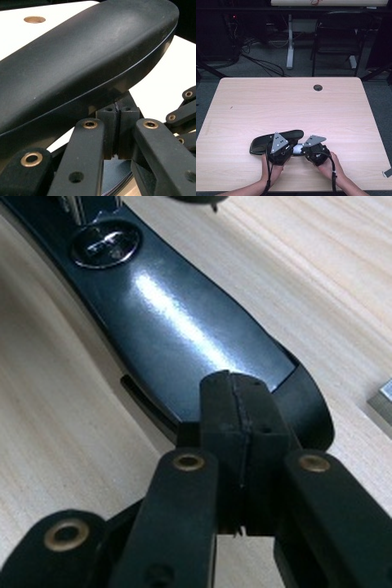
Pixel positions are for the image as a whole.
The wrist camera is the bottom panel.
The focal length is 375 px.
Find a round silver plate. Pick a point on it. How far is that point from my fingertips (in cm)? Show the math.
Where the fingertips would meet: pixel (226, 403), depth ≈ 11.2 cm
Round silver plate: pixel (107, 244), depth ≈ 14.1 cm
Forward = object depth - fingertip depth = 14.1 - 11.2 = 2.9 cm
Right of the fingertips ≈ -4.3 cm
Down from the fingertips ≈ -5.8 cm
Straight-line distance = sqrt(forward^2 + right^2 + down^2) = sqrt(2.9^2 + (-4.3)^2 + (-5.8)^2) = 7.8 cm
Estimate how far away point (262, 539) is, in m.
0.12
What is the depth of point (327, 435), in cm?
12.3
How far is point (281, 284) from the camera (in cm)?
15.9
